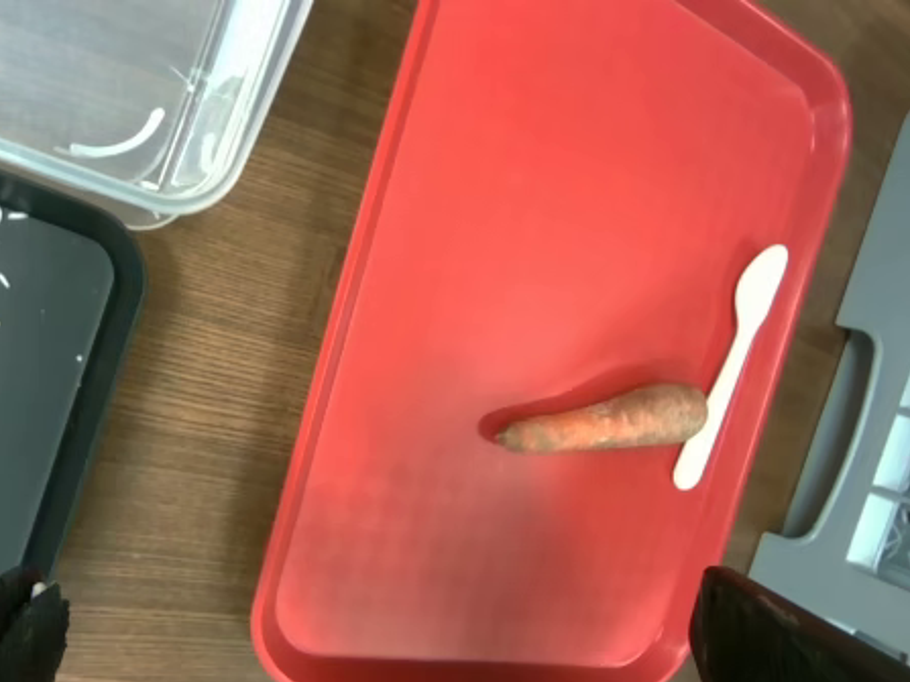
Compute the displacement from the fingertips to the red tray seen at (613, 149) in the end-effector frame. The move is 126 millimetres right, 23 millimetres up and 296 millimetres forward.
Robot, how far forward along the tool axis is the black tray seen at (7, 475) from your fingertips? 144 millimetres forward.
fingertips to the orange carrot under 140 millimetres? No
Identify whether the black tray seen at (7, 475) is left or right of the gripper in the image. Should be left.
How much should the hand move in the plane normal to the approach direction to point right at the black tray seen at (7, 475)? The in-plane displacement from the gripper axis to the black tray seen at (7, 475) amounts to 147 millimetres left and 81 millimetres down.
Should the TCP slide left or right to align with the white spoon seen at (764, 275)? Pretty sure it's right.
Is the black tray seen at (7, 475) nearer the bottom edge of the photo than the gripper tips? No.
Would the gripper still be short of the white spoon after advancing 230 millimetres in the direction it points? Yes
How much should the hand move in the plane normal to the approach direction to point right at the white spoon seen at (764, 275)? Aligning the claw with the white spoon seen at (764, 275) in the tool frame takes 234 millimetres right and 52 millimetres down.
